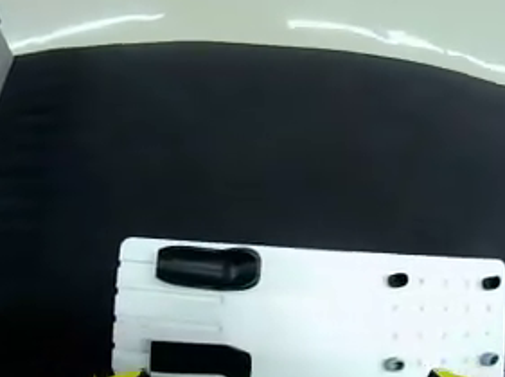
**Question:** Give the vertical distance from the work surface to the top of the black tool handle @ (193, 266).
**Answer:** It reaches 3.4 cm.

